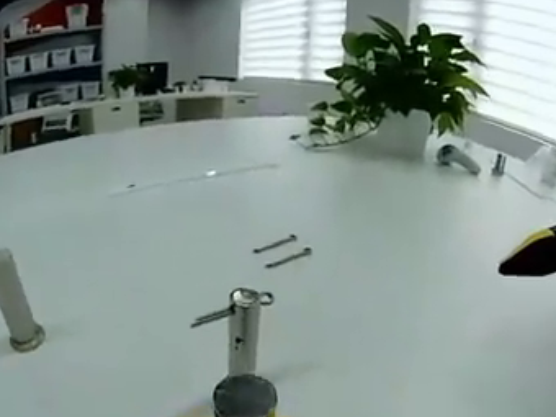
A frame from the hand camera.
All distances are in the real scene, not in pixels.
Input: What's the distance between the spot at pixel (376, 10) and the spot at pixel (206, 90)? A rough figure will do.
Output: 2.0 metres
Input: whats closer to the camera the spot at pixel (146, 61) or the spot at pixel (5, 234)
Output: the spot at pixel (5, 234)
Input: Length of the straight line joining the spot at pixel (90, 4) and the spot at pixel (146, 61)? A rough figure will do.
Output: 1.3 metres
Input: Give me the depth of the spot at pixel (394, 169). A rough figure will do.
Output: 0.7 metres
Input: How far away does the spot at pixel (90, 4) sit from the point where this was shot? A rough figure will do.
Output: 3.9 metres
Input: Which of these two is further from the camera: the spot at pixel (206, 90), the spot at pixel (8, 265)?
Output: the spot at pixel (206, 90)
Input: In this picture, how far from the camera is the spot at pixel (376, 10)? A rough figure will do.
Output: 2.5 metres
